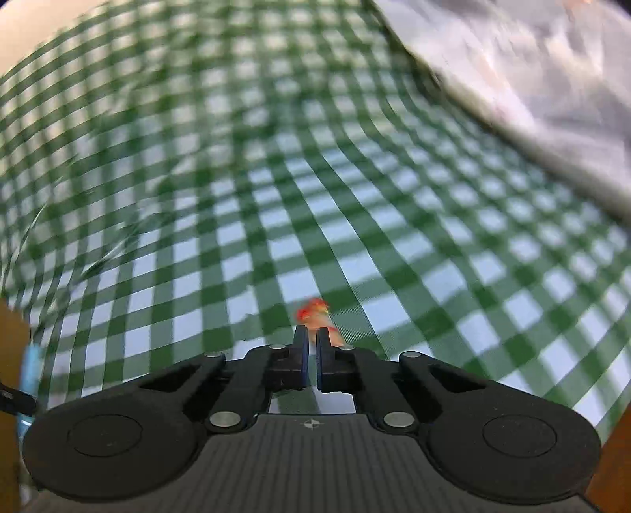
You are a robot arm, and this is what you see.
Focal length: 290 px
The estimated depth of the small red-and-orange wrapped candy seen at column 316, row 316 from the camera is 9.5 inches.
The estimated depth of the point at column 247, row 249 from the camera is 12.5 inches.
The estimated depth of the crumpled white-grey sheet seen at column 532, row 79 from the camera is 15.7 inches.
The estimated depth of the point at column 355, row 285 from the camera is 10.3 inches.
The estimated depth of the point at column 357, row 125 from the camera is 19.0 inches.
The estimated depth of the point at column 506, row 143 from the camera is 16.5 inches.
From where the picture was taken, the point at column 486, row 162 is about 15.1 inches away.
